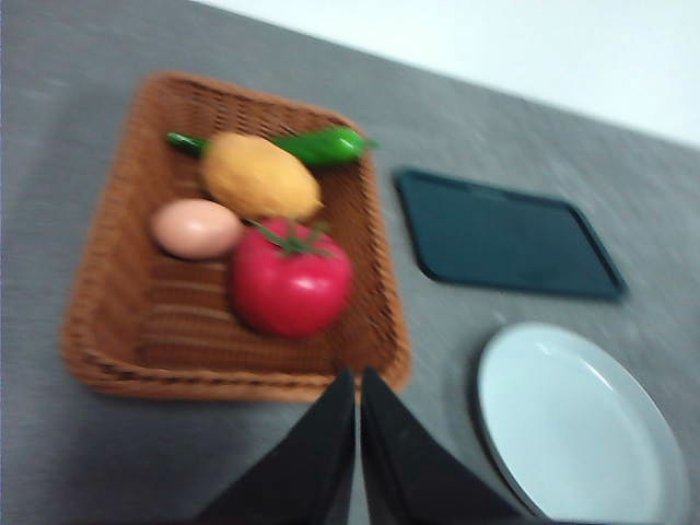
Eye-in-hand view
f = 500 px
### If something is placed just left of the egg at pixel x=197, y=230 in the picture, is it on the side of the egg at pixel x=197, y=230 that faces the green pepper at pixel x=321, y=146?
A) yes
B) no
B

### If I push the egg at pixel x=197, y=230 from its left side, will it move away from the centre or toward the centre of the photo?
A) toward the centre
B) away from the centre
A

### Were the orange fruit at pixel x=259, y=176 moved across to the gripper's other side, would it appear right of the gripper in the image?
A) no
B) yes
B

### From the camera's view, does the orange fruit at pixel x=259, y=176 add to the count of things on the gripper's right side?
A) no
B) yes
A

